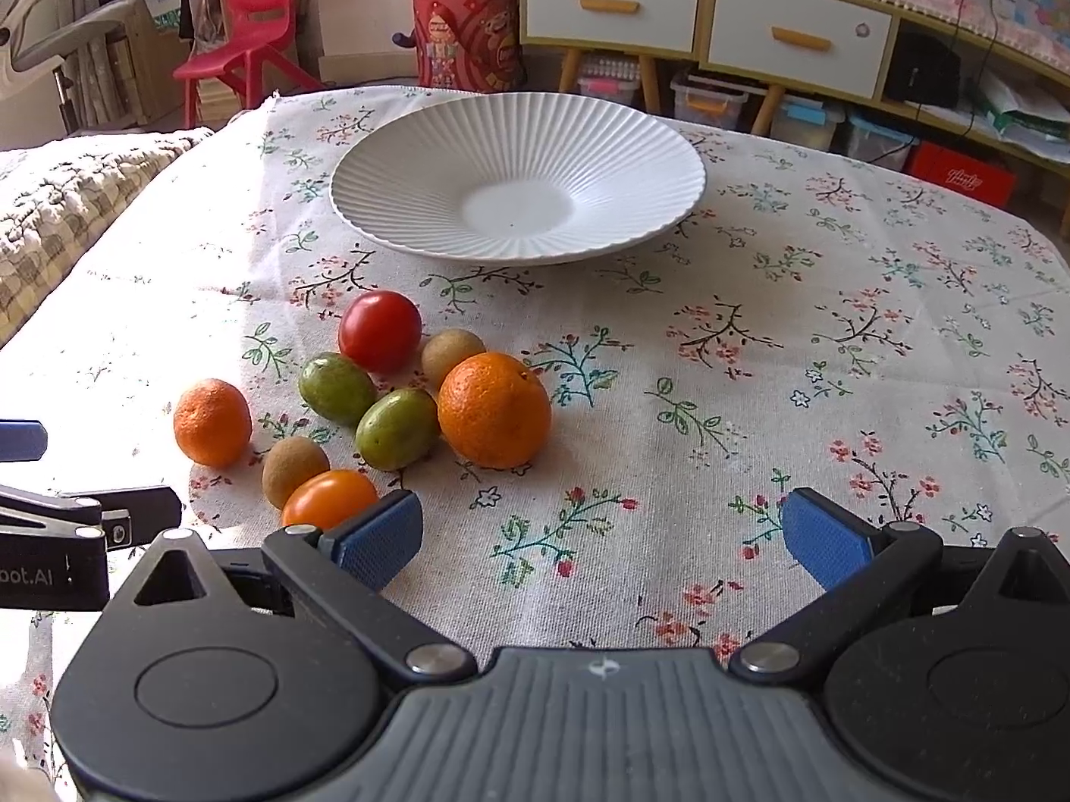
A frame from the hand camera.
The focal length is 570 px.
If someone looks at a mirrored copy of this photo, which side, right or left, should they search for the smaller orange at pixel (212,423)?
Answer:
right
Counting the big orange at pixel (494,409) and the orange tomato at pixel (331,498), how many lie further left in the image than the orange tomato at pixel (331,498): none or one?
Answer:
none
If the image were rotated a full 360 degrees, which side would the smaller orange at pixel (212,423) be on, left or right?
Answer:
left
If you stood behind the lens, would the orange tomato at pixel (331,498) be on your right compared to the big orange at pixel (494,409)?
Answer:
no
